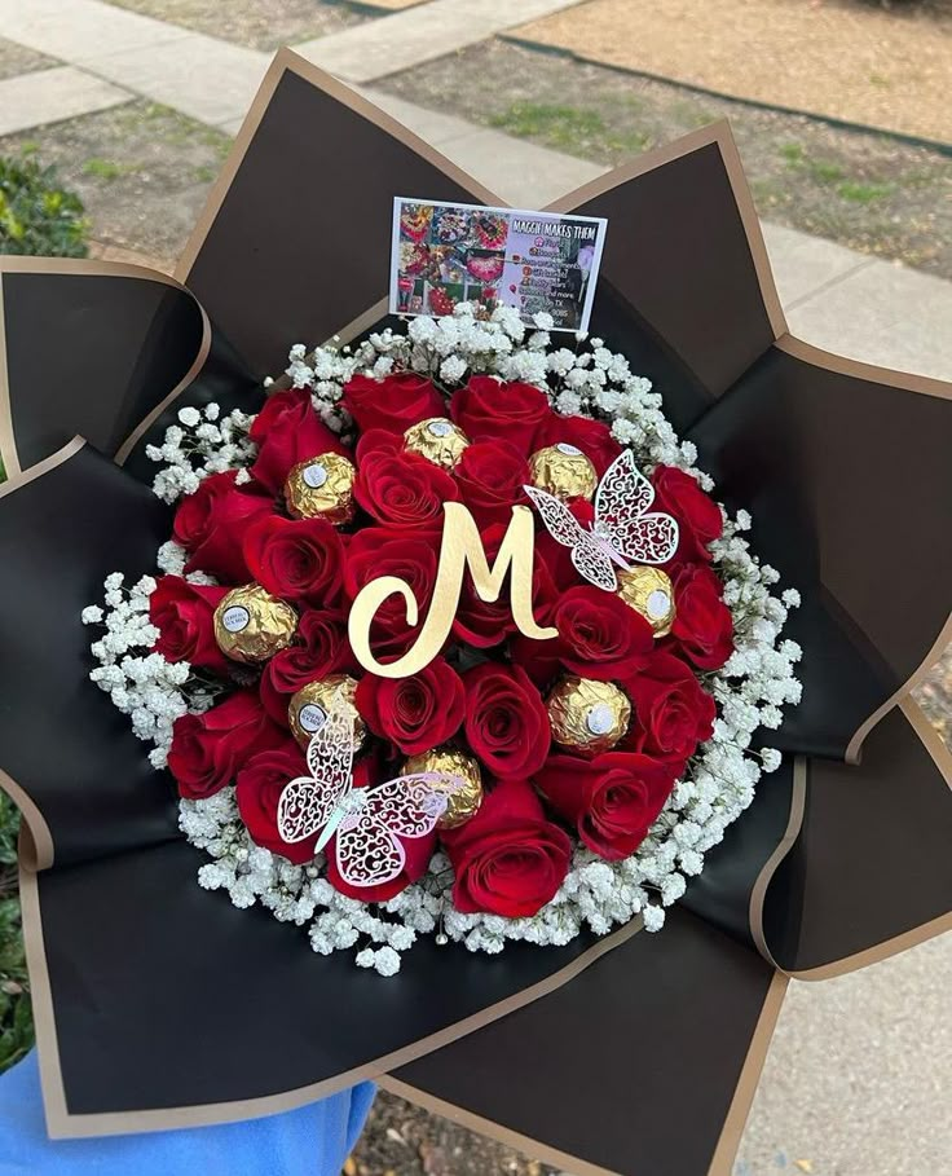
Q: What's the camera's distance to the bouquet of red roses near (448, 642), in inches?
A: About 23.7 inches.
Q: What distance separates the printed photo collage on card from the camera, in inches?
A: About 26.5 inches.
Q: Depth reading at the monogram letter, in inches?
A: About 22.9 inches.
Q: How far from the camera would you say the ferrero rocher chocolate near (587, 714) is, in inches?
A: About 23.2 inches.
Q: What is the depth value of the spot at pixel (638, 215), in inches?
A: About 26.5 inches.
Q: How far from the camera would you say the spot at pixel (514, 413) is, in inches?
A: About 25.9 inches.
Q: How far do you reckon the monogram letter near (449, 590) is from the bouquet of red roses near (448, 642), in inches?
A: About 1.2 inches.
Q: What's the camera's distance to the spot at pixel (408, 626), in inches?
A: About 23.0 inches.
